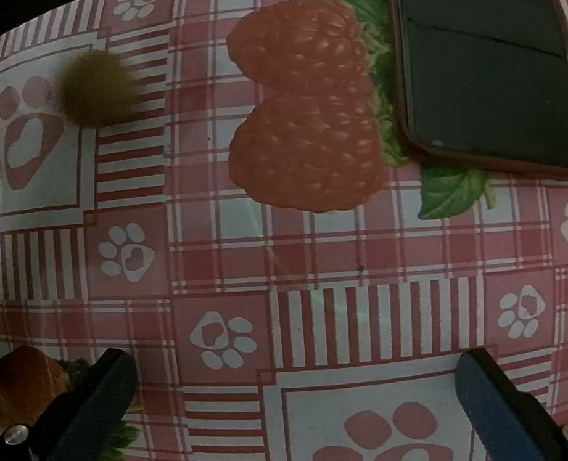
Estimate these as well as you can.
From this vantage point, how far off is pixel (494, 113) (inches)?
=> 4.6 inches.
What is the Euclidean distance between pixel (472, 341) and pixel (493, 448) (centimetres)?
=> 4.4 centimetres.
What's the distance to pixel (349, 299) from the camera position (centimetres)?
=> 12.1 centimetres.
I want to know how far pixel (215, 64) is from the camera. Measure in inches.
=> 5.2 inches.
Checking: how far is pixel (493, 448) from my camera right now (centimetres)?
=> 7.9 centimetres.
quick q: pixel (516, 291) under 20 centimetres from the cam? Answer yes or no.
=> Yes.
